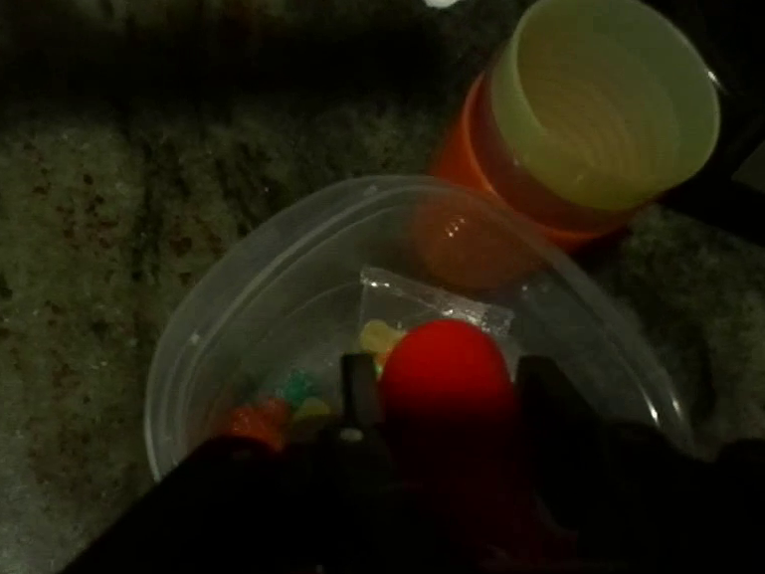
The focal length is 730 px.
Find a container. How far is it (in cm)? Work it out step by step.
Pixel: (582, 133)
Edges: (534, 220), (654, 10)
Apparent size = √((654 - 534)² + (220 - 10)²) = 242 px
Physical size ≈ 8.2 cm
Distance = focal length · physical size / apparent size = 730 · 8.2 / 242 = 24.7 cm
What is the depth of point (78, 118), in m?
0.32
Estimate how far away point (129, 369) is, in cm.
29.1
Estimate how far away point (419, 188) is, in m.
0.25
